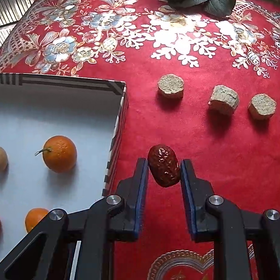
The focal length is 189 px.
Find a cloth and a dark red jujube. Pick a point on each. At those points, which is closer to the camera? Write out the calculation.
Cloth: pixel (227, 152), depth ≈ 18.2 cm
Dark red jujube: pixel (164, 169), depth ≈ 11.5 cm
Compare the depths: 11.5 < 18.2
Closer to the camera: dark red jujube
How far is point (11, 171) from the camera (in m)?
0.146
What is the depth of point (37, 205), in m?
0.137
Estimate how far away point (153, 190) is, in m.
0.160
